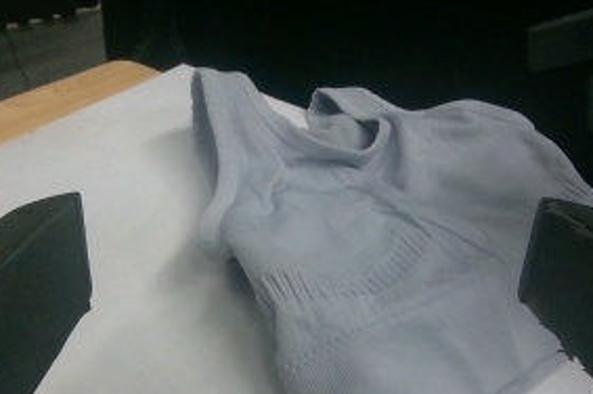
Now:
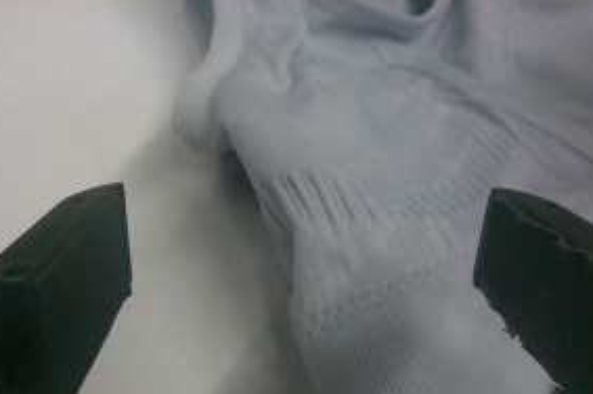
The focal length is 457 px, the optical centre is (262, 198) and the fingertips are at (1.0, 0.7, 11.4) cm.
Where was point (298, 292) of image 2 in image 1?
[280, 347]
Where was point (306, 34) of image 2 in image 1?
[284, 169]
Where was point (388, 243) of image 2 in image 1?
[335, 313]
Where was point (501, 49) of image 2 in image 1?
[426, 169]
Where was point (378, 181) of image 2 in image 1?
[330, 273]
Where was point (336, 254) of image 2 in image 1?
[302, 321]
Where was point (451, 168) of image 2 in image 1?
[382, 261]
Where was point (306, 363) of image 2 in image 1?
[288, 392]
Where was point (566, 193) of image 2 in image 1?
[463, 274]
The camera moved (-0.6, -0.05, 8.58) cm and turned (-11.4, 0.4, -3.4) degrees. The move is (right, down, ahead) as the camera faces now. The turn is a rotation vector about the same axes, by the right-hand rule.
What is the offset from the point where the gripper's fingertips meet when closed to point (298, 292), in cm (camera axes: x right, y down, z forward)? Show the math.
Match in image 1: (280, 347)
Lens distortion: small
With the camera's turn undone = (280, 347) rotated by (11.4, -0.4, 3.4) degrees = (270, 252)
Parallax in y = 252 − 292 = -40 px
Pixels from centre = 252 − 198 = 54 px
Depth = (focal length × move down − pixels from centre × move ahead) / parallax = (457 × (-0.05) − 54 × 8.58) / (-40) = (-22.85 − 463.32) / (-40) = -486.17 / (-40) = 12.2 cm
Right of the camera = (x − centre x) × depth / focal length = (298 − 262) × 12.2 / 457 = 1.0 cm
Down from the camera = (y − centre y) × depth / focal length = (292 − 198) × 12.2 / 457 = 2.5 cm
From the fingertips = (right, down, depth) − fingertips = (1.0, 2.5, 12.2) − (1.0, 0.7, 11.4) = (0.0, 1.8, 0.8) cm
Between the fingers? no
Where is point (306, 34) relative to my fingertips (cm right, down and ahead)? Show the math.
Match in image 1: (284, 169)
Lens distortion: small
With the camera's turn undone = (284, 169) rotated by (11.4, -0.4, 3.4) degrees = (286, 77)
Parallax in y = 77 − 34 = 43 px
Pixels from centre = 77 − 198 = -121 px
Depth = (focal length × move down − pixels from centre × move ahead) / parallax = (457 × (-0.05) − (-121) × 8.58) / 43 = (-22.85 − (-1038.18)) / 43 = 1015.33 / 43 = 23.6 cm
Right of the camera = (x − centre x) × depth / focal length = (306 − 262) × 23.6 / 457 = 2.3 cm
Down from the camera = (y − centre y) × depth / focal length = (34 − 198) × 23.6 / 457 = -8.5 cm
From the fingertips = (right, down, depth) − fingertips = (2.3, -8.5, 23.6) − (1.0, 0.7, 11.4) = (1.3, -9.2, 12.2) cm
Between the fingers? no
